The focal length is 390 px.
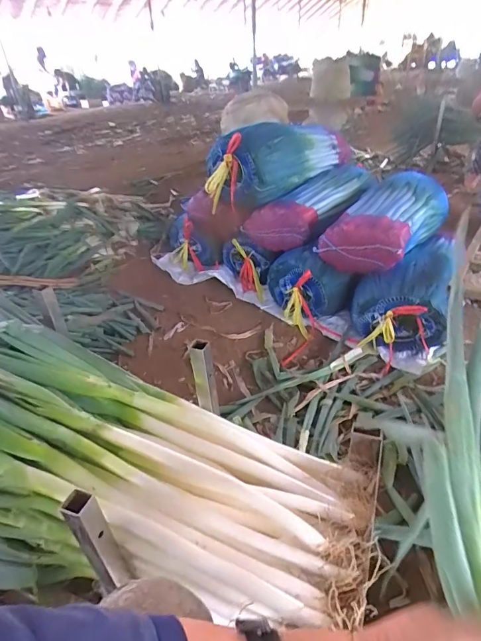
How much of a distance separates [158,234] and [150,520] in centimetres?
174.9

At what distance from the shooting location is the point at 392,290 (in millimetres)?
1177

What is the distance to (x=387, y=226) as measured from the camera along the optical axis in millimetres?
1174

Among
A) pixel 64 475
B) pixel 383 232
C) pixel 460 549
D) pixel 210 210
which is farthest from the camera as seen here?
pixel 210 210

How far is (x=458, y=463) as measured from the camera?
1.109 feet

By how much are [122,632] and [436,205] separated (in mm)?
1552

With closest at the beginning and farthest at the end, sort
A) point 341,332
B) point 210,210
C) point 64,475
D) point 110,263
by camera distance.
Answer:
point 64,475
point 341,332
point 210,210
point 110,263

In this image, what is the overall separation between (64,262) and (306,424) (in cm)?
135.9

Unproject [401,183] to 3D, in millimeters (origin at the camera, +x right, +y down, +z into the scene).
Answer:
(600, -512, 1456)

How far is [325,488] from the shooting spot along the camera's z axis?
0.561m

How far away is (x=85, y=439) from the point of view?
53.4 centimetres

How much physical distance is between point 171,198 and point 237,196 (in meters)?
1.207

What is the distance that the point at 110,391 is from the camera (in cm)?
63.6

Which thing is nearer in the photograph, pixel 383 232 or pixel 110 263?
pixel 383 232

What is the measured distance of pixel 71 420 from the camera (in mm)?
551

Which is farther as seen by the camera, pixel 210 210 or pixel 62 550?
pixel 210 210

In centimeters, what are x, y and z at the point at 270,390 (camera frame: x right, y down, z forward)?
(8.7, 20.2, 113.1)

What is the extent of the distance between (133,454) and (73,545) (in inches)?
5.61

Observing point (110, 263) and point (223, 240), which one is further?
point (110, 263)

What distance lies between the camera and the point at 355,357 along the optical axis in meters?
1.193

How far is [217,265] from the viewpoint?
66.62 inches

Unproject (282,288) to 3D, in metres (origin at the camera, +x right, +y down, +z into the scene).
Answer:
(0.153, -0.117, 1.420)

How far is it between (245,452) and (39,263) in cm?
157.9
